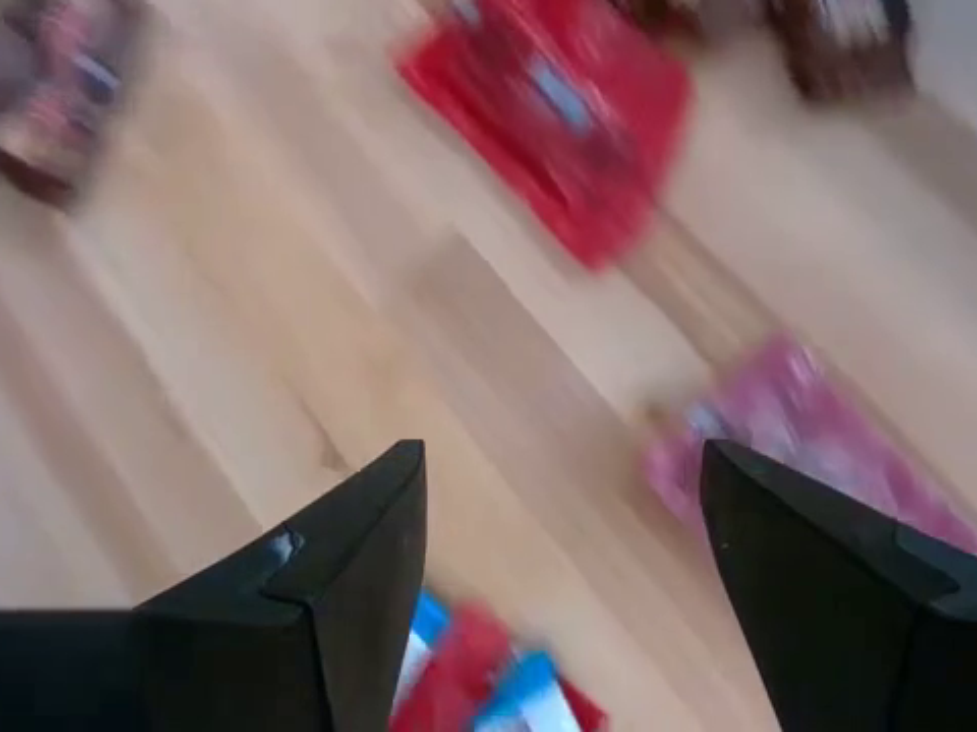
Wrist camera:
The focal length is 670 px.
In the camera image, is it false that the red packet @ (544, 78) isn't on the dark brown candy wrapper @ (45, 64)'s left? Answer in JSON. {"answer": "no"}
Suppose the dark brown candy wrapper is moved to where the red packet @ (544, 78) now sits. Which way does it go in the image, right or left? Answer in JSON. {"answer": "right"}
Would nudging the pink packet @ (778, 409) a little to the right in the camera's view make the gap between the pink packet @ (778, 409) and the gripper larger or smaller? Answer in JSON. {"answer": "larger"}
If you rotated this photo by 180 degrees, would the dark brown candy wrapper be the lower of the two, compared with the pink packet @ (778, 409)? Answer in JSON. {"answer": "yes"}
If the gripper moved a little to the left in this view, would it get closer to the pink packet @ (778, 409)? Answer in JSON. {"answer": "no"}
